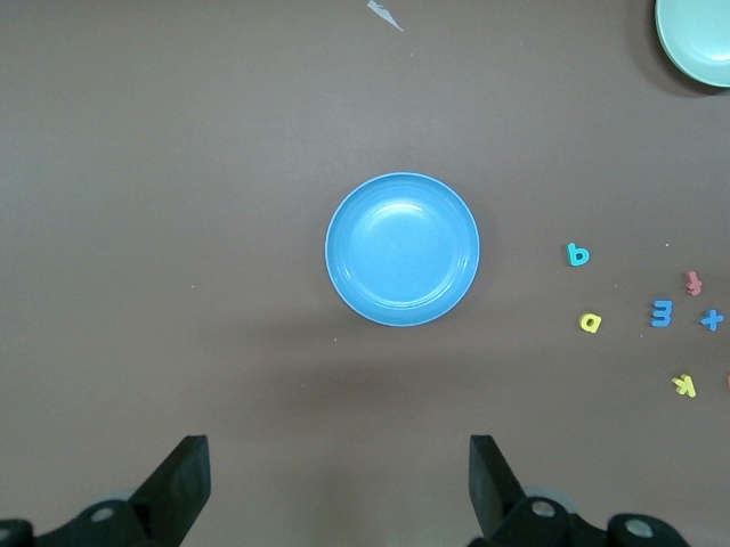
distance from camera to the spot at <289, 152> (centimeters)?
56.7 cm.
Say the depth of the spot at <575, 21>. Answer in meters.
0.543 m.
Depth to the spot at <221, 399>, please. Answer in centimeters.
61.8 cm.
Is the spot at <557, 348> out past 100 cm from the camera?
No.
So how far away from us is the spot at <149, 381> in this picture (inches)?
24.2 in.
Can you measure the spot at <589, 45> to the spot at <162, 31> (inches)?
20.9 in.
